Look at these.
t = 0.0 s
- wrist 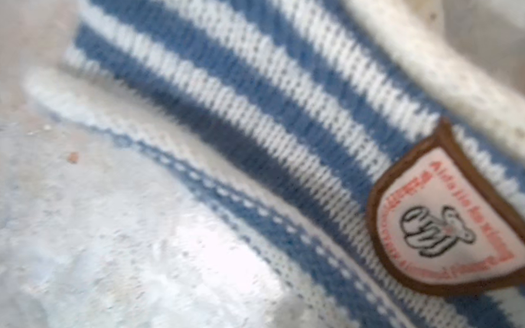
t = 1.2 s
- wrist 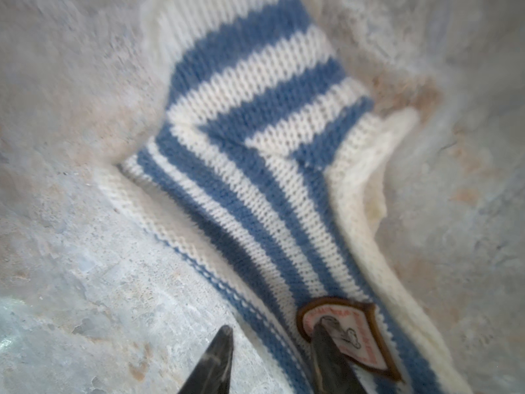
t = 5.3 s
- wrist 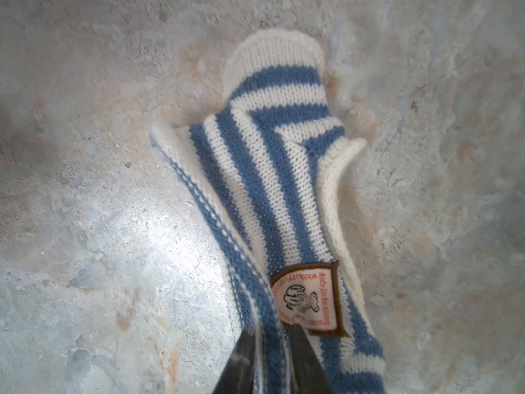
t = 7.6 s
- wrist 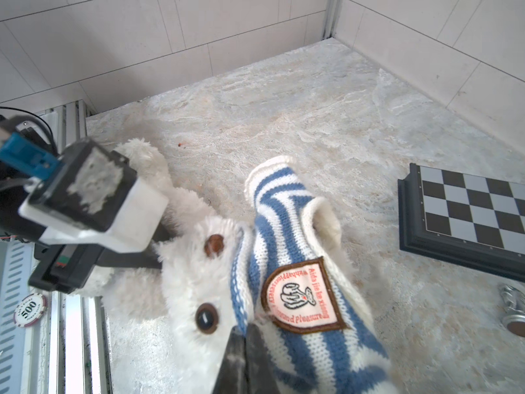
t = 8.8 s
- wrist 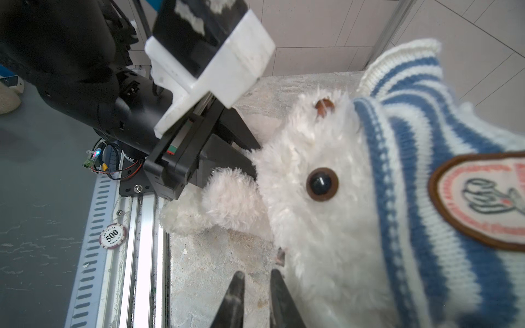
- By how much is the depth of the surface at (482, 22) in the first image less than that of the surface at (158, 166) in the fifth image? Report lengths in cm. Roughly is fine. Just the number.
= 4
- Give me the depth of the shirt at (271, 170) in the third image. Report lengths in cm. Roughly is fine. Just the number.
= 11
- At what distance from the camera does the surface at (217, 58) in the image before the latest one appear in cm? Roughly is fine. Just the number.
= 64
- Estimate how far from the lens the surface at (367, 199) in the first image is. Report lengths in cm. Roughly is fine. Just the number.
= 8
